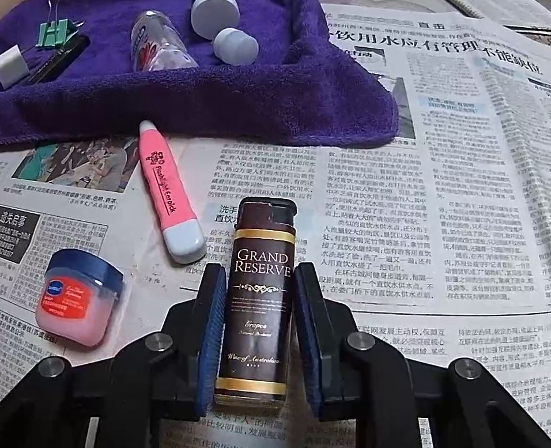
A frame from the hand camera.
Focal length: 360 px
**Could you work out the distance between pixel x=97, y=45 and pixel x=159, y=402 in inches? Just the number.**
11.4

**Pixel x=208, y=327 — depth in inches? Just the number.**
3.4

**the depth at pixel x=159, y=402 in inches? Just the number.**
2.5

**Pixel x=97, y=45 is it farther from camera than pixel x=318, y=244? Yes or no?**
yes

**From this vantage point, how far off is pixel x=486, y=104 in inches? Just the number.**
7.7

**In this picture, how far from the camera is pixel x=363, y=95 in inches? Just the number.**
6.9

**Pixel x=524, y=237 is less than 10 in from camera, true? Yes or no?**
yes

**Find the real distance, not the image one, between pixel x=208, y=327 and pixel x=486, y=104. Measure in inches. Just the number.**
8.5

